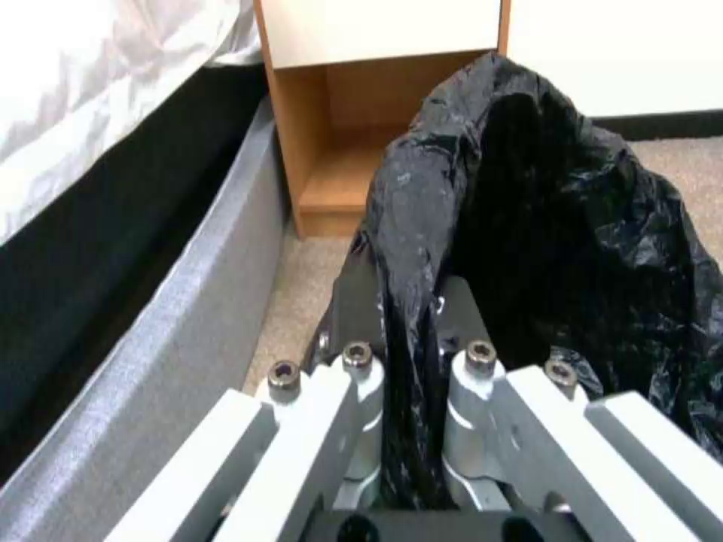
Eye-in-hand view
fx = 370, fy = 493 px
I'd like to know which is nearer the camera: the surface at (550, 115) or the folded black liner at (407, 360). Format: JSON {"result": "folded black liner at (407, 360)"}
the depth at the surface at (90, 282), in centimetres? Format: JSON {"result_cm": 35.9}
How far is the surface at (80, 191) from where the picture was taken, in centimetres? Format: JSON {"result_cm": 34.5}
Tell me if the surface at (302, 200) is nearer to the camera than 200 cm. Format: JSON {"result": true}
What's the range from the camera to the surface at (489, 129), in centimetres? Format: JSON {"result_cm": 15.6}
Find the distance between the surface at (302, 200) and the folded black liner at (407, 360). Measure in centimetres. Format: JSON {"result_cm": 69.3}
